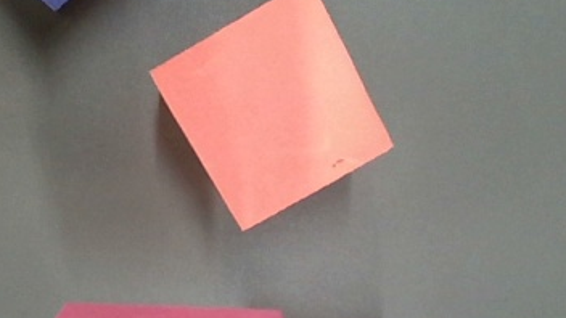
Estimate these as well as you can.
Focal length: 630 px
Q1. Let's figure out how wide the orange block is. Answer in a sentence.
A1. That'd be about 5.8 centimetres.

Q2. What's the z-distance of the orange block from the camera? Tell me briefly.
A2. Maybe 20.5 centimetres.

